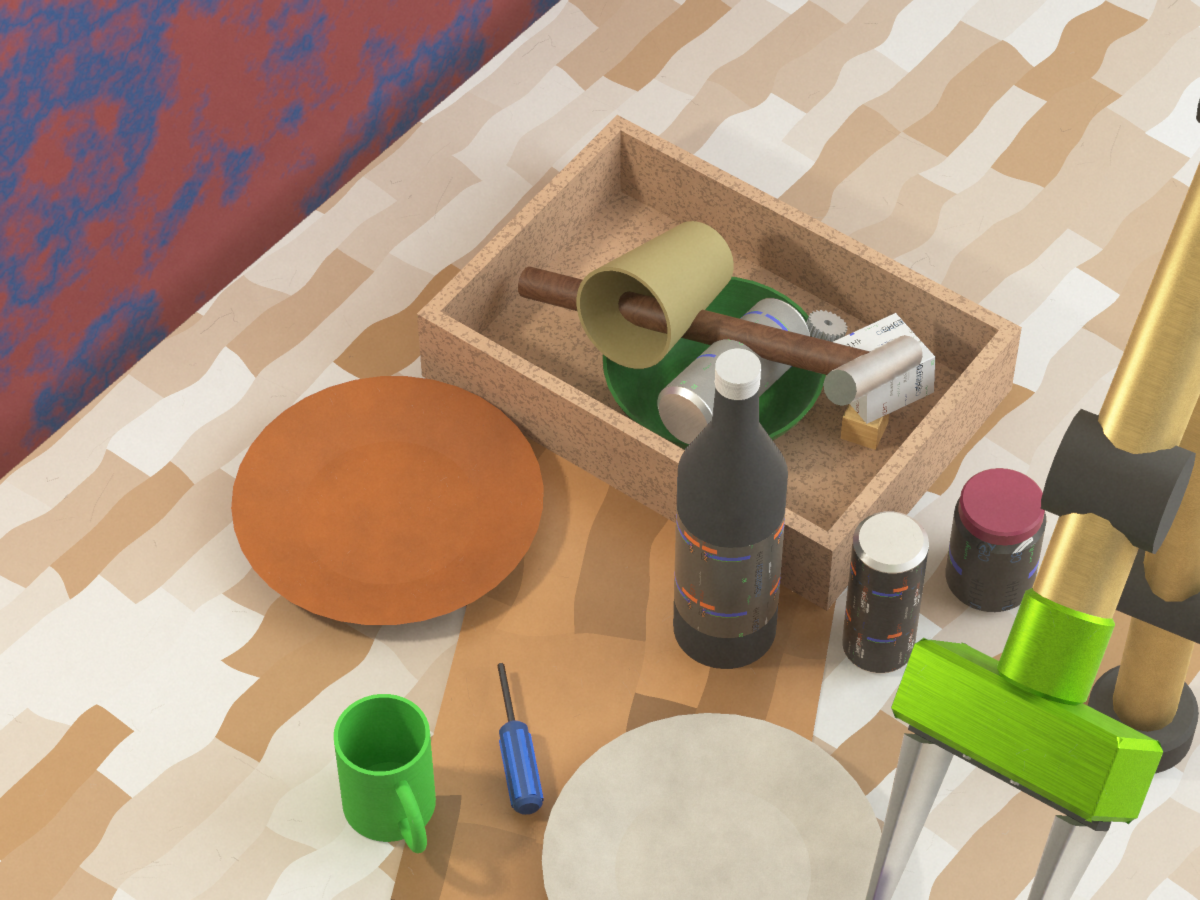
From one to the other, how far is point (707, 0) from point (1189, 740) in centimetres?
83.8

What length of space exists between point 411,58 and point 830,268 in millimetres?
453

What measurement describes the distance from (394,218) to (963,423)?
0.51 metres

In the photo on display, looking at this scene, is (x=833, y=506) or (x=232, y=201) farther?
(x=232, y=201)

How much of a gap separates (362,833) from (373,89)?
29.12 inches

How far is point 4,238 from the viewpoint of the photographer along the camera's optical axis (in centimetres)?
230.2

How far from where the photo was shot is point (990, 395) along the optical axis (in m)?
2.36

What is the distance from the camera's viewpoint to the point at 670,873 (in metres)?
2.13

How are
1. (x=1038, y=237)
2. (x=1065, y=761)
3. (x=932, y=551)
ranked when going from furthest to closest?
1. (x=1038, y=237)
2. (x=932, y=551)
3. (x=1065, y=761)

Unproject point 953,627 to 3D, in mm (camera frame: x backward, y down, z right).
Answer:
(-2262, 130, 260)

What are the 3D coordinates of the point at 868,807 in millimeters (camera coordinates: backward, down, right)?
(-2143, 249, 187)

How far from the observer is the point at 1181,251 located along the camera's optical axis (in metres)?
1.61

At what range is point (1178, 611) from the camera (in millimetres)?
2037

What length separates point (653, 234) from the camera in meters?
2.50

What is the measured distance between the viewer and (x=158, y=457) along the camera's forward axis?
7.747 ft

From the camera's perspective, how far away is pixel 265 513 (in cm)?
231.0

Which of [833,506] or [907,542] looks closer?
[907,542]
